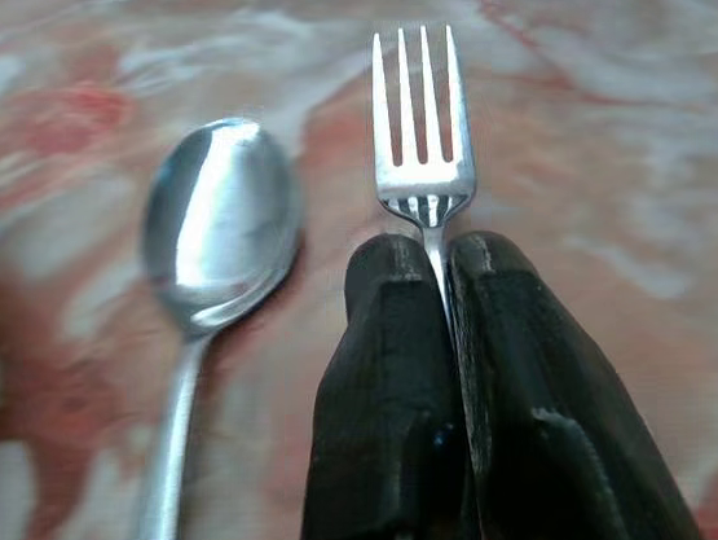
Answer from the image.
Which is closer: the fork seen at x=424, y=181, the surface at x=117, y=90?
Answer: Should be the fork seen at x=424, y=181.
Going by depth from the camera, is the surface at x=651, y=451 the nearer one relative to the spoon seen at x=219, y=218?
Answer: yes
What depth would a depth sensor at the camera report for the surface at x=277, y=459?
Answer: Estimated at 4.1 inches.
Need to know if the surface at x=49, y=290 is further from the camera than the surface at x=278, y=121.
Answer: no
How far is the surface at x=534, y=284 from me, looking through this camera?
Answer: The surface at x=534, y=284 sits about 3.0 inches away.
Quick sanity check: the surface at x=688, y=228 more than 7.1 inches out from the camera?
Answer: no
